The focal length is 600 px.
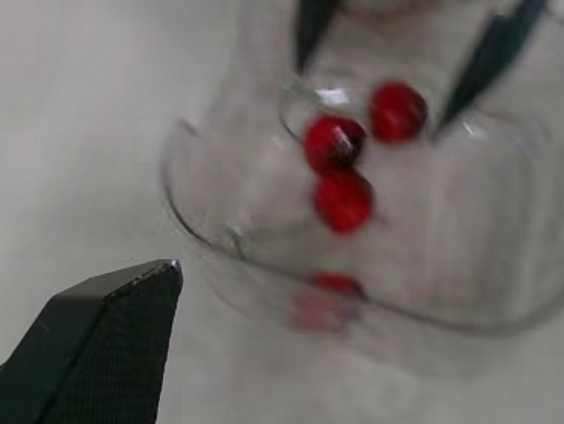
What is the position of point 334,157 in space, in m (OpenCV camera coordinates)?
(0.025, -0.025, 0.283)

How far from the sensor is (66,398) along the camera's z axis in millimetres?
63

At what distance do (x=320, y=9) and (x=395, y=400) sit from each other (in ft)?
0.526

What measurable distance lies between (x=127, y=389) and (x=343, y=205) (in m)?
0.200

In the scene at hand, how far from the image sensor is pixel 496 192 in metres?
0.288

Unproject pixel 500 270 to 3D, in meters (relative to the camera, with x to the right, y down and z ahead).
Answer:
(0.100, 0.027, 0.268)

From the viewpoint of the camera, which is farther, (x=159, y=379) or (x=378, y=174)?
(x=378, y=174)

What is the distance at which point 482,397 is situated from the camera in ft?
0.785

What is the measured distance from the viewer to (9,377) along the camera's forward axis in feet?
0.210

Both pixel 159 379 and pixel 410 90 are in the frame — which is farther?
pixel 410 90

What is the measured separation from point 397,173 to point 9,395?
25.4 centimetres

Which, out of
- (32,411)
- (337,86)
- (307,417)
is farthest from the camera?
(337,86)

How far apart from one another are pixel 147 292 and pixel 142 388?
0.044ft

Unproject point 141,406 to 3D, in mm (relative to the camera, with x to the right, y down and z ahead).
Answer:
(-19, 27, 83)

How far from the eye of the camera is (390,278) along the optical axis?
0.270 metres

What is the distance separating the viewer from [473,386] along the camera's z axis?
0.795 feet

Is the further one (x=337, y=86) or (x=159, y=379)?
(x=337, y=86)

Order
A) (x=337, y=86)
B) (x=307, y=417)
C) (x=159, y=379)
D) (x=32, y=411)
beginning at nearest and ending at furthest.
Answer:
1. (x=32, y=411)
2. (x=159, y=379)
3. (x=307, y=417)
4. (x=337, y=86)

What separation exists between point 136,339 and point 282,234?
204mm

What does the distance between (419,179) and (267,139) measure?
0.081 m

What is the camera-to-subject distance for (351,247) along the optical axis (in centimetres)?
28.0

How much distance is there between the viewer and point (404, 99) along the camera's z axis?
11.50 inches

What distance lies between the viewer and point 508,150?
0.301 meters
